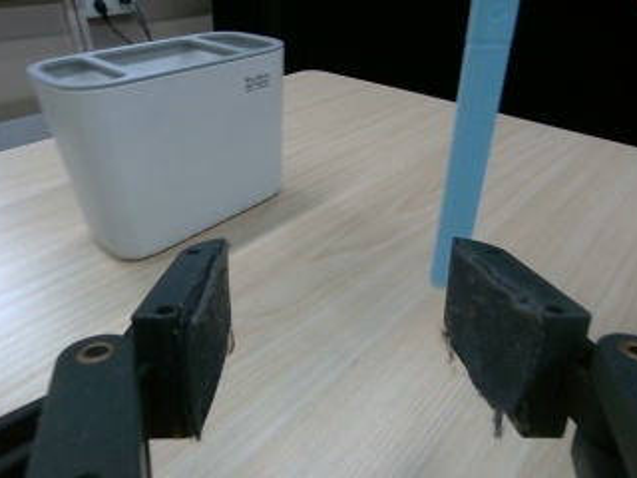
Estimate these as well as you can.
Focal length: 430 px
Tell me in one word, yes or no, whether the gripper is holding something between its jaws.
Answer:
No
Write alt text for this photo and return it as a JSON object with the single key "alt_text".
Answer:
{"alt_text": "Two black gripper jaws open over a light wood-grain table, with a white container with a gray top and an upright light blue object beyond them."}
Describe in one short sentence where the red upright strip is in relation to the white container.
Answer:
The upright strip is light blue, not red, and it is to the right of the white container.
Looking at this photo, what's the depth of the holder at pixel <162, 140>?
Answer:
approx. 0.243 m
If I'm looking through this camera, how far away is the spot at pixel <202, 180>?
Answer:
approx. 0.279 m
